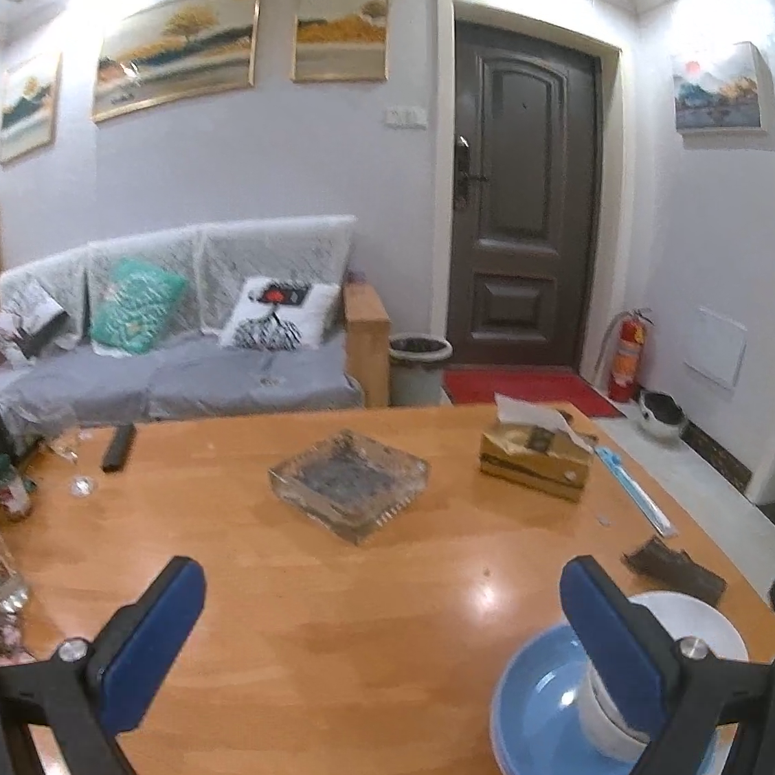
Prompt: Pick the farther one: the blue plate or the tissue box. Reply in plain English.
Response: Comparing the blue plate with the tissue box, the object at greater depth is the tissue box.

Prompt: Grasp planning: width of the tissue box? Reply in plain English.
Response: To grasp the tissue box, the gripper must open about 8.3 cm.

